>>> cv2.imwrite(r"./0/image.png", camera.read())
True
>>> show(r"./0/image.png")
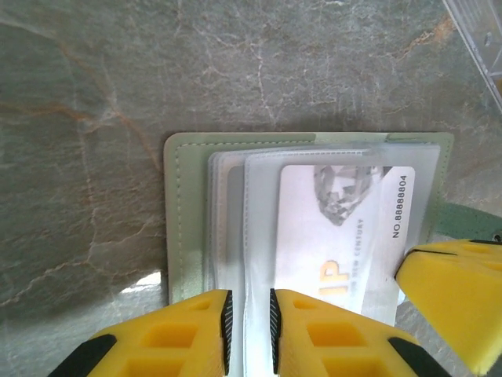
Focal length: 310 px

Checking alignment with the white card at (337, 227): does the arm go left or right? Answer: right
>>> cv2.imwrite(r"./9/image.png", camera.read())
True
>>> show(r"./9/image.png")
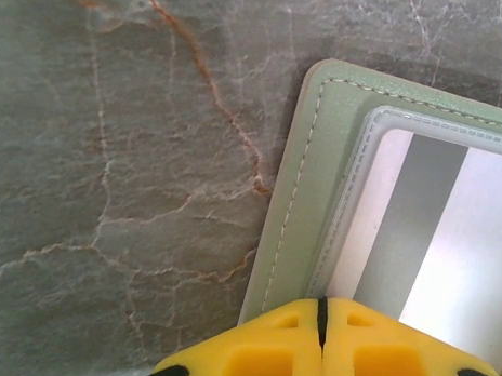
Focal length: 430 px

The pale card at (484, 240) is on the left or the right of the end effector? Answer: right
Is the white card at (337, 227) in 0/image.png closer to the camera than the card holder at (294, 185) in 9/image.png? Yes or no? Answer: no
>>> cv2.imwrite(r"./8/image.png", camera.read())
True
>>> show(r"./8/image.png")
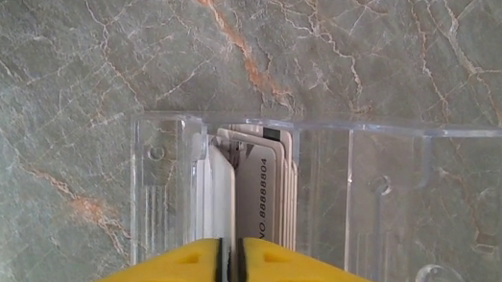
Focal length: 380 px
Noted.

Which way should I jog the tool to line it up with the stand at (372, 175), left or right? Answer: right
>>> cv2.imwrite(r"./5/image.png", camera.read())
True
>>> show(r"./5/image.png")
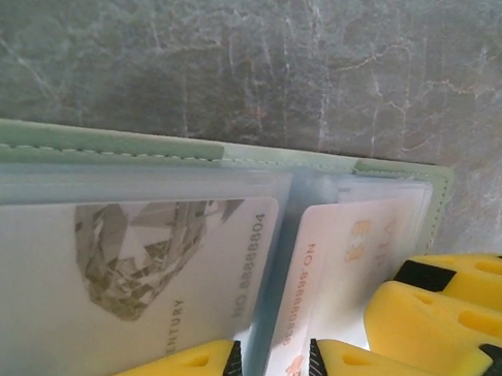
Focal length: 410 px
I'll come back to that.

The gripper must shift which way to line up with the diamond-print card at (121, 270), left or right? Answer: left
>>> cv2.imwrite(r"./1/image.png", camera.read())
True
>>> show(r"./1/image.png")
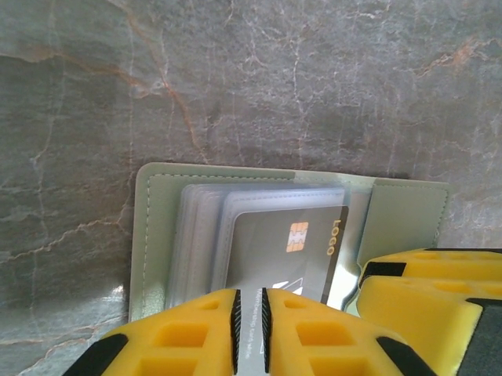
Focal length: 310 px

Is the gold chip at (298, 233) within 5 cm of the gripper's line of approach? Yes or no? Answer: yes
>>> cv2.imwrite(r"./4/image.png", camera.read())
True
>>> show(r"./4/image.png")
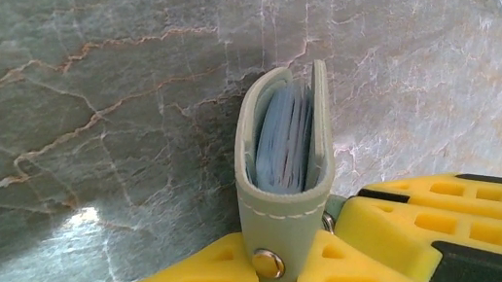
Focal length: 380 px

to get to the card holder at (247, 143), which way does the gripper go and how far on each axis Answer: left by 0.7 cm, then up by 2.8 cm, then forward by 0.7 cm
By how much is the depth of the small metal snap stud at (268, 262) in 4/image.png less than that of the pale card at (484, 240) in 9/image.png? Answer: 2.9 cm
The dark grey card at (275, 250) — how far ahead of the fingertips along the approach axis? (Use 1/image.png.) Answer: ~1.7 cm
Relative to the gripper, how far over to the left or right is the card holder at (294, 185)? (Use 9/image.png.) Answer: left by 0.5 cm
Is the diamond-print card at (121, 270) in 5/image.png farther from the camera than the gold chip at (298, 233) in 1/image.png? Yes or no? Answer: no
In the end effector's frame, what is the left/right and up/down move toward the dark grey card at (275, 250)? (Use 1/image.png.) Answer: right by 0.8 cm, then up by 0.7 cm
